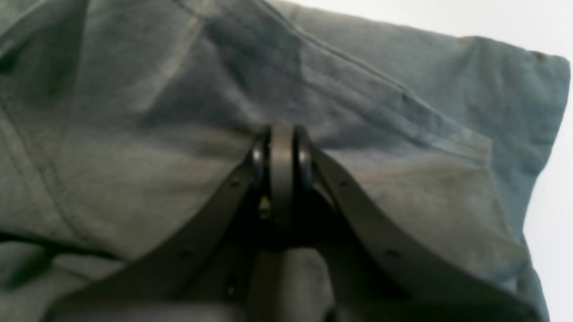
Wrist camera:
Q: The spot at pixel (x=65, y=209) and the spot at pixel (x=461, y=49): which is further from the camera?
A: Comparing the spot at pixel (x=461, y=49) and the spot at pixel (x=65, y=209), the more distant object is the spot at pixel (x=461, y=49).
Q: What's the straight distance from the spot at pixel (x=104, y=63) over to the spot at pixel (x=348, y=105), in inches?
A: The estimated distance from the spot at pixel (x=348, y=105) to the spot at pixel (x=104, y=63) is 4.3 in.
Q: What distance is the spot at pixel (x=104, y=63) from the camera at, in inches?
A: The spot at pixel (x=104, y=63) has a depth from the camera of 4.3 in.
Q: distance from camera to the spot at pixel (x=51, y=173), in inches?
A: The distance from the camera to the spot at pixel (x=51, y=173) is 4.1 in.
Q: The spot at pixel (x=45, y=95) is how far from the camera, in inches?
A: The spot at pixel (x=45, y=95) lies at roughly 4.3 in from the camera.
Q: Looking at this photo, what's the depth of the spot at pixel (x=109, y=256), in inches?
A: The spot at pixel (x=109, y=256) is at a depth of 4.1 in.
